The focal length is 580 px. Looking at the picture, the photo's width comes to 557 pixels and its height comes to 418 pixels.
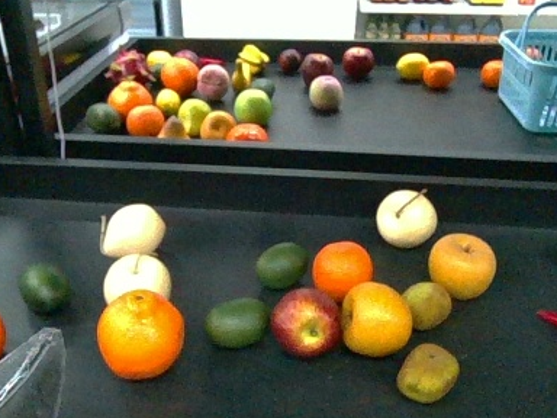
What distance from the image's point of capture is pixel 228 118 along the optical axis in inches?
49.11

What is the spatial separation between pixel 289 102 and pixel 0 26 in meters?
0.740

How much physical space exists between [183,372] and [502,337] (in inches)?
15.50

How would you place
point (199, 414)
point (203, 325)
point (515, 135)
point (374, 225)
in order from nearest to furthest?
point (199, 414) < point (203, 325) < point (374, 225) < point (515, 135)

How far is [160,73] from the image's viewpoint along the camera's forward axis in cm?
163.9

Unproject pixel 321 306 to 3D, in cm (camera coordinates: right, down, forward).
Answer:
(4.9, 11.4, 66.8)

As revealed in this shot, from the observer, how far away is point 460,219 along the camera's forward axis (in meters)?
0.962

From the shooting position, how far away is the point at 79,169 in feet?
3.235

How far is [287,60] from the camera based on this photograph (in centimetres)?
172.6

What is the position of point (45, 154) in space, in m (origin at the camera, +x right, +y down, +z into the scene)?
(-0.431, -0.100, 1.055)

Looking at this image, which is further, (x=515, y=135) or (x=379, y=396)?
(x=515, y=135)

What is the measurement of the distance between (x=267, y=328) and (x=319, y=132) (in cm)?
70.3

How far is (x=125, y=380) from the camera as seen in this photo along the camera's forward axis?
65.1 centimetres

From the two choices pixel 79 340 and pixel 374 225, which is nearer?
pixel 79 340

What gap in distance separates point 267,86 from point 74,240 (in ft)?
2.500

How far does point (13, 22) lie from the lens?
93.0cm

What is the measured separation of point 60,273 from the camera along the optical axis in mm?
760

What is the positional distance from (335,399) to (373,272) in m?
0.255

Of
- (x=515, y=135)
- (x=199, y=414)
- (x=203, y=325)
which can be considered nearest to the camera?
(x=199, y=414)

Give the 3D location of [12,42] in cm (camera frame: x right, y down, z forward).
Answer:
(-44.3, -27.7, 95.0)

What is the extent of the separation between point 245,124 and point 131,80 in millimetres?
470

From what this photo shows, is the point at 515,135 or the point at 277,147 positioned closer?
the point at 277,147

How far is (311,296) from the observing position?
67.9 cm
